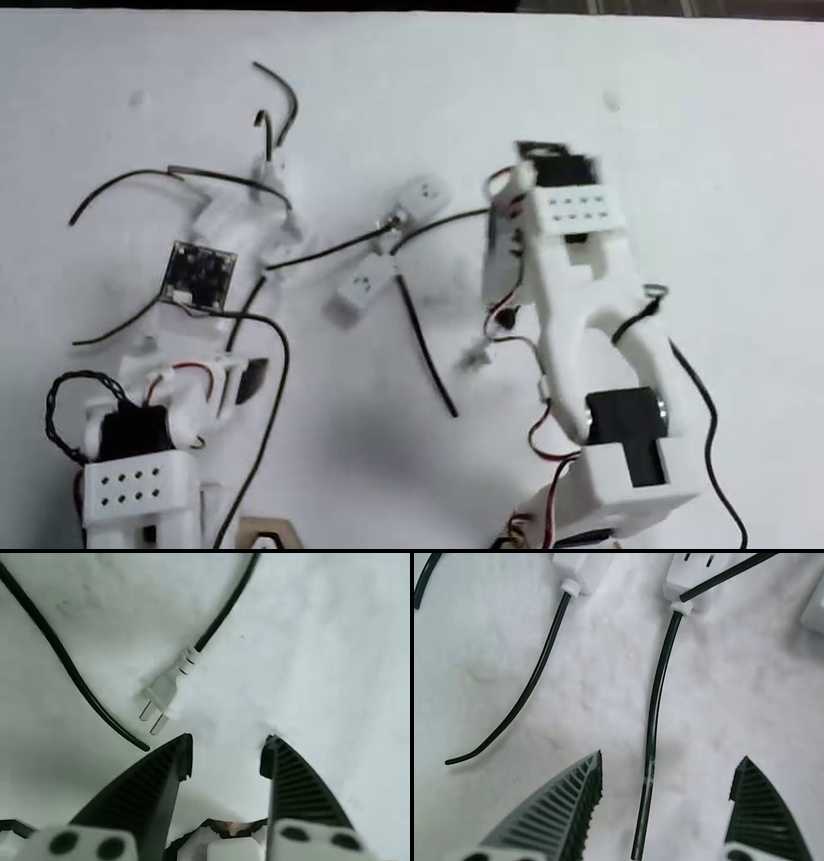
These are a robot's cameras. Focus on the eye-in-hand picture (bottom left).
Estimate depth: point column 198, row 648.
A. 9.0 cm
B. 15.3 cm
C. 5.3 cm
B
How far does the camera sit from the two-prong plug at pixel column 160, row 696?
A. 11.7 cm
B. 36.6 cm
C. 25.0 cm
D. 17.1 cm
D
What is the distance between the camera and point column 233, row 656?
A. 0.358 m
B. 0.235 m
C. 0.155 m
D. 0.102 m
C
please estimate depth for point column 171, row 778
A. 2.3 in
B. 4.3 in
B
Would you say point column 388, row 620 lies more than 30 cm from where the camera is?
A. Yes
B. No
B
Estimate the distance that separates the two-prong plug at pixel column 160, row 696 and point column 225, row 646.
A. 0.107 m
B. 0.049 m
B
